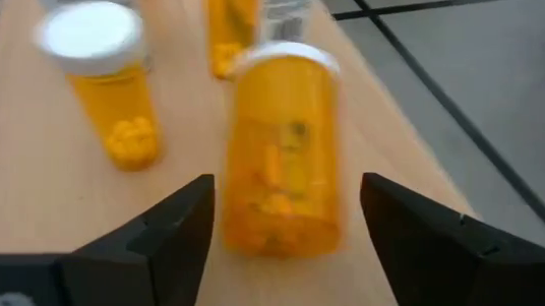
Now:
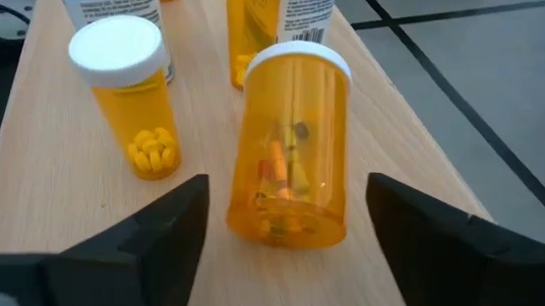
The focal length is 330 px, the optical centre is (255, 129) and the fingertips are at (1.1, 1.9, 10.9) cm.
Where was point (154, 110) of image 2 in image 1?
[132, 99]
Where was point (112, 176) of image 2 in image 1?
[89, 167]
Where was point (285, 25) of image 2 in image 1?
[265, 15]
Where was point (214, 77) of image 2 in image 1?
[193, 67]
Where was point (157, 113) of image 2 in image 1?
[136, 103]
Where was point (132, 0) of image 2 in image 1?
out of view
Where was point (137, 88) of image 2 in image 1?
[115, 77]
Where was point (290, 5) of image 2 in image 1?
out of view
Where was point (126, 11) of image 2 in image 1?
out of view
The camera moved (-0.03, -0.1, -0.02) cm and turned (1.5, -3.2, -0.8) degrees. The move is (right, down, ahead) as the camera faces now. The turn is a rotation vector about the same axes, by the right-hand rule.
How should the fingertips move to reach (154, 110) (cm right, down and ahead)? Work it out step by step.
Match in image 1: (132, 99)
Lens distortion: small
Without the rotation = (132, 99) rotated by (-1.5, 3.2, 0.8) degrees = (153, 107)
Parallax in y = 107 - 110 = -3 px, too small to triangulate
Estimated depth ~ 11.0 cm
Right of the camera = (x - centre x) * depth / focal length = (154 - 255) * 11.0 / 330 = -3.4 cm
Down from the camera = (y - centre y) * depth / focal length = (110 - 129) * 11.0 / 330 = -0.6 cm
Offset = (right, down, depth) - fingertips = (-3.4, -0.6, 11.0) - (1.1, 1.9, 10.9) = (-4.5, -2.5, 0.1) cm
Would closing now pinch that exact spot? no
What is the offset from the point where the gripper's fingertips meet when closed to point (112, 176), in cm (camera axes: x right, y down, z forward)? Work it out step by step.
Match in image 1: (89, 167)
Lens distortion: small
Without the rotation = (89, 167) rotated by (-1.5, 3.2, 0.8) degrees = (110, 173)
Parallax in y = 173 - 176 = -3 px, too small to triangulate
Estimated depth ~ 13.5 cm
Right of the camera = (x - centre x) * depth / focal length = (112 - 255) * 13.5 / 330 = -5.8 cm
Down from the camera = (y - centre y) * depth / focal length = (176 - 129) * 13.5 / 330 = 1.9 cm
Offset = (right, down, depth) - fingertips = (-5.8, 1.9, 13.5) - (1.1, 1.9, 10.9) = (-6.9, 0.0, 2.6) cm
Would closing now pinch that exact spot? no
